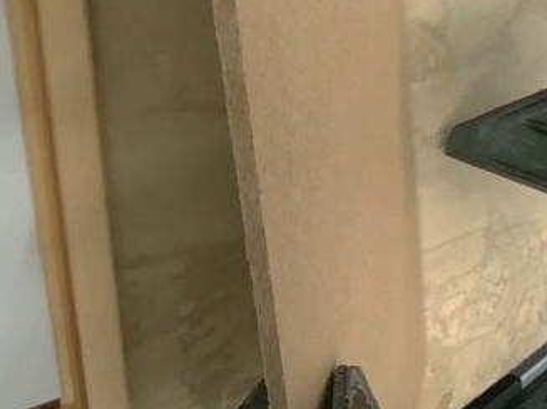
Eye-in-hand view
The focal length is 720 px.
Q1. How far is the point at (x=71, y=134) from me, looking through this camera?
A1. 25.1 centimetres.

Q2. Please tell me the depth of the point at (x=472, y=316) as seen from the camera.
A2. 44.7 centimetres.

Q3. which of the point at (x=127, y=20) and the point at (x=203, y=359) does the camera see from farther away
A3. The point at (x=203, y=359).

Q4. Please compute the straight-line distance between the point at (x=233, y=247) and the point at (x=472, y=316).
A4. 20.1 centimetres.

